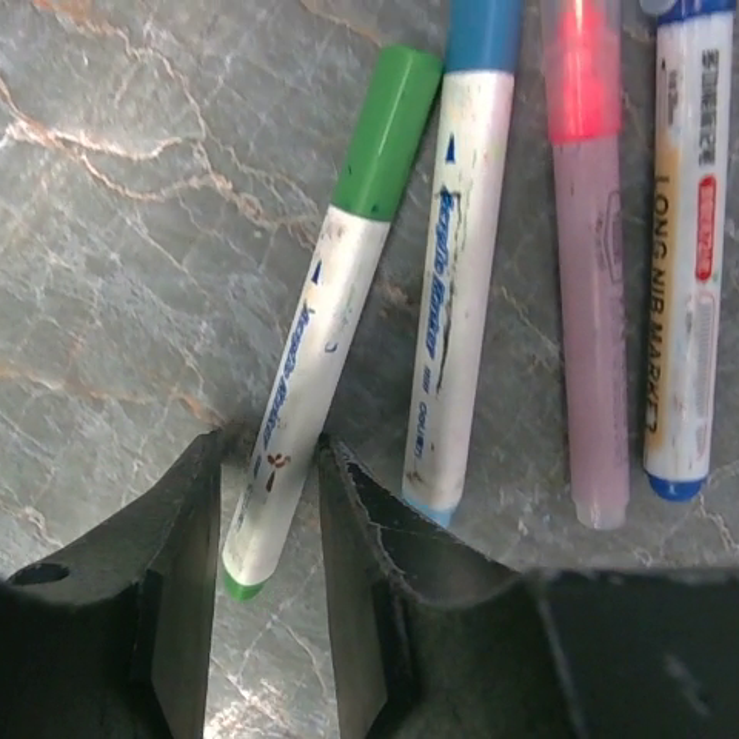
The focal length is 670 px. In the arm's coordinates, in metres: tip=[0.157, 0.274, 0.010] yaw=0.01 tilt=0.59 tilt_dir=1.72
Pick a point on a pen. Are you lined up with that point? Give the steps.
Pen: at (396, 107)
Spot straight below the gripper: (269, 446)
Offset right in the picture: about 0.024 m
Offset up in the picture: about 0.071 m
Picture right, in the arm's axes = (cos(yaw), sin(yaw)) = (cos(0.01), sin(0.01)) = (1.000, 0.010)
Picture up, in the arm's axes = (-sin(yaw), cos(yaw)) = (-0.010, 1.000)
Move = offset right * picture right + offset up * picture up = 0.024 * (1.000, 0.010) + 0.071 * (-0.010, 1.000) = (0.023, 0.071) m
Goal = tip + move = (0.157, 0.274) + (0.023, 0.071) = (0.180, 0.345) m
Length of the move = sqrt(0.023^2 + 0.071^2) = 0.075 m
Lined up (within 0.02 m)? 0.075 >= 0.02, so no
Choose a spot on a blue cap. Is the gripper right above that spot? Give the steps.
Blue cap: at (499, 42)
Spot straight below the gripper: (269, 446)
Offset right in the picture: about 0.041 m
Offset up in the picture: about 0.081 m
Picture right, in the arm's axes = (cos(yaw), sin(yaw)) = (cos(0.01), sin(0.01)) = (1.000, 0.010)
Picture up, in the arm's axes = (-sin(yaw), cos(yaw)) = (-0.010, 1.000)
Move = offset right * picture right + offset up * picture up = 0.041 * (1.000, 0.010) + 0.081 * (-0.010, 1.000) = (0.040, 0.081) m
Goal = tip + move = (0.157, 0.274) + (0.040, 0.081) = (0.197, 0.355) m
Length of the move = sqrt(0.040^2 + 0.081^2) = 0.090 m
Lined up (within 0.02 m)? 0.090 >= 0.02, so no
